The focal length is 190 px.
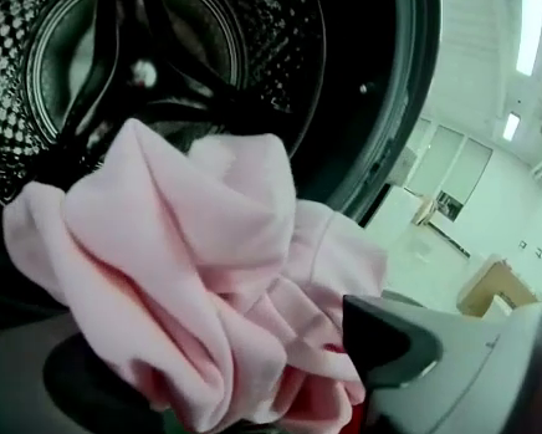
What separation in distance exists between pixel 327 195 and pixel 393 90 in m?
0.12

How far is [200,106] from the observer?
17.20 inches

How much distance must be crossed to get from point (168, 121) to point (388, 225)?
122.72 inches

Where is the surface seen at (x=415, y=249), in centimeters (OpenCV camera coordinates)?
(197.7, 45.3, 222.1)

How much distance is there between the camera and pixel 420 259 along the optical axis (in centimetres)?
200.3

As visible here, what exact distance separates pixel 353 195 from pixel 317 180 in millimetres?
52

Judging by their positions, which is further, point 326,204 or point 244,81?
point 244,81

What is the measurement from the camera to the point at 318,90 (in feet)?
0.63

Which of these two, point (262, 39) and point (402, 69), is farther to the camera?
point (262, 39)

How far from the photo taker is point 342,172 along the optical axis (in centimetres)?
18.3

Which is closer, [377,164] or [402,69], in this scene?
[402,69]

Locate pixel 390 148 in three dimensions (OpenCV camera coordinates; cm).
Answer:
(15.0, -8.4, 20.5)

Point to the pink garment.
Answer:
(200, 266)

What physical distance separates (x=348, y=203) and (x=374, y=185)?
0.05m

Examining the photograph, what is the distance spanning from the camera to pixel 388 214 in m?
2.66

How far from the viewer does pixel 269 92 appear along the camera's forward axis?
14.92 inches

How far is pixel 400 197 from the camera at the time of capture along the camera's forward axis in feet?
8.28

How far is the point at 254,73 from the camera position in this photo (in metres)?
0.40
